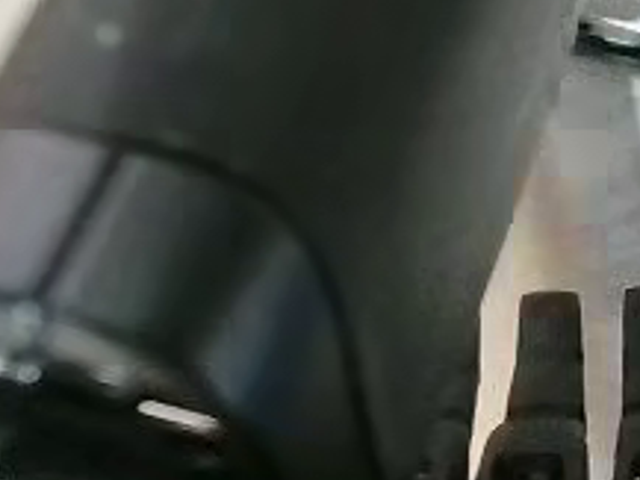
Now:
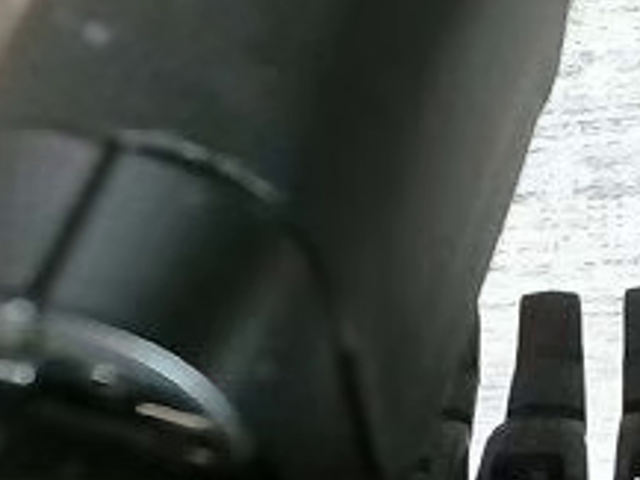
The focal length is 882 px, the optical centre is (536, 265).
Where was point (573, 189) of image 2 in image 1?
out of view
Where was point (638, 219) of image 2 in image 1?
out of view
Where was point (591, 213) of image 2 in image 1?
out of view
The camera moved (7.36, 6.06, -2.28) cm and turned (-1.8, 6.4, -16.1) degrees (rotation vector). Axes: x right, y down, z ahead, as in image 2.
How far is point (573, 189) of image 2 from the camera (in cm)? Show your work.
Same point in image 1: out of view, so can't triangulate
Depth ≈ 60.0 cm
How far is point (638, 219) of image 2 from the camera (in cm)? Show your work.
Same point in image 1: out of view, so can't triangulate
Depth ≈ 59.8 cm
